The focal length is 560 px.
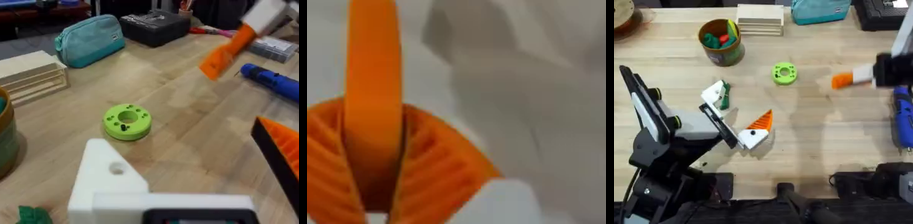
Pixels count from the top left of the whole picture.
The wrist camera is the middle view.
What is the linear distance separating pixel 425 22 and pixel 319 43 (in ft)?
0.226

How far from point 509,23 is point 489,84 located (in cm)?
3.7

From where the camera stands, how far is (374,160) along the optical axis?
180mm

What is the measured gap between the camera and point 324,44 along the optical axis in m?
0.341

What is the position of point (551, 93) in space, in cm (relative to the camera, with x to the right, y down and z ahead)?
(5.2, -1.0, 32.6)

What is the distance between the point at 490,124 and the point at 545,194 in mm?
51

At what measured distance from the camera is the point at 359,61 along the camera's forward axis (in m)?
0.185

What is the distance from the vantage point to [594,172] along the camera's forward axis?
1.084 ft

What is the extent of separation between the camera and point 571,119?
32.7cm

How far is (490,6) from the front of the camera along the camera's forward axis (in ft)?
1.053

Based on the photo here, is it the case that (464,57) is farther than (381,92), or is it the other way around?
(464,57)

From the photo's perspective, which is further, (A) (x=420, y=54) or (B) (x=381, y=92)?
(A) (x=420, y=54)

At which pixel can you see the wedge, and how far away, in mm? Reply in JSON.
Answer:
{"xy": [371, 78], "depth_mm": 183}

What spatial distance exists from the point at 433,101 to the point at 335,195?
0.180 metres

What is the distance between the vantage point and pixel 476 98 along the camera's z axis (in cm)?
33.3

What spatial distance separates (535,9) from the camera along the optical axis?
1.043ft

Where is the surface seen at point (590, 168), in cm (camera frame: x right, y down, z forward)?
(7.3, 3.2, 33.0)
